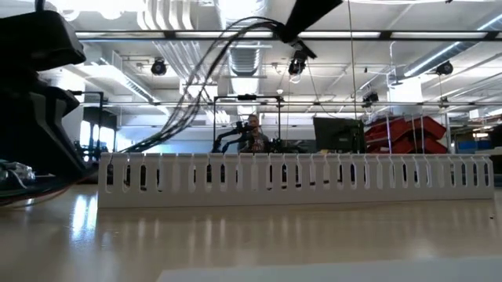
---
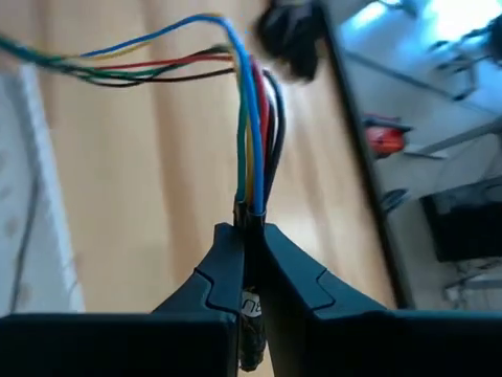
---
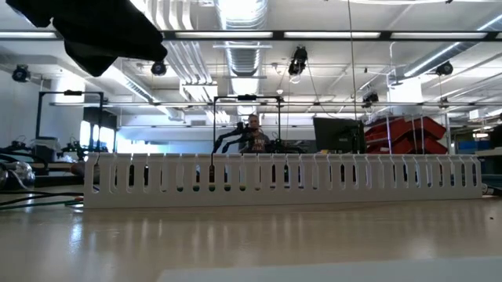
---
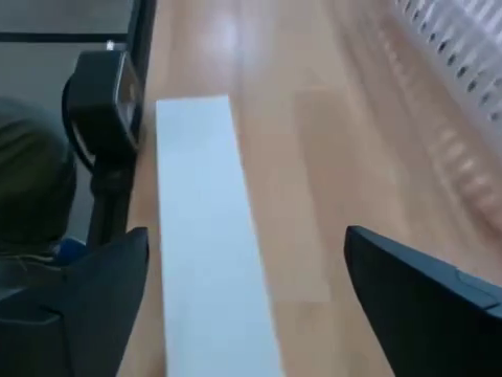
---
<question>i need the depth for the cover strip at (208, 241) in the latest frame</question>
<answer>approximately 0.20 m</answer>
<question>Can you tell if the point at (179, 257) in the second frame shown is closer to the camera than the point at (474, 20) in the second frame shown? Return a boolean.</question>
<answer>true</answer>
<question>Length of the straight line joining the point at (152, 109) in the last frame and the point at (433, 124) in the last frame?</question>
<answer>approximately 0.22 m</answer>
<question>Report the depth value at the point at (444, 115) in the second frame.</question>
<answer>approximately 2.86 m</answer>
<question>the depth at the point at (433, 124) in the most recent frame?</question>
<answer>approximately 0.27 m</answer>
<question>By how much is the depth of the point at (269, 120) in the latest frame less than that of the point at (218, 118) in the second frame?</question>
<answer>0.14 m</answer>
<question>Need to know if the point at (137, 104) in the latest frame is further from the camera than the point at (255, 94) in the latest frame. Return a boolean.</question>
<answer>false</answer>
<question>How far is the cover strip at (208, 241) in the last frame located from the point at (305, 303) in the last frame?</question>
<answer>approximately 0.07 m</answer>
